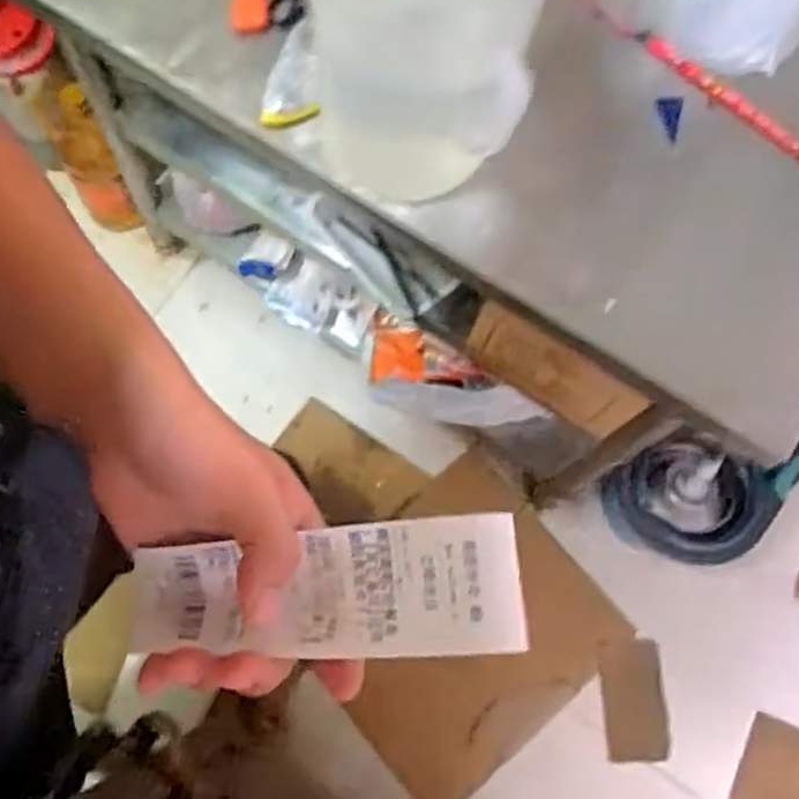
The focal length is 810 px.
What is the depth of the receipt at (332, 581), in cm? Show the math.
Edges: (133, 600), (522, 583)
Real size ~ 16.8 cm
Size in pixels = sqrt((522 - 133)**2 + (600 - 583)**2) = 389 px
Distance = focal length * real size / size in pixels = 810 * 16.8 / 389 = 35.0 cm
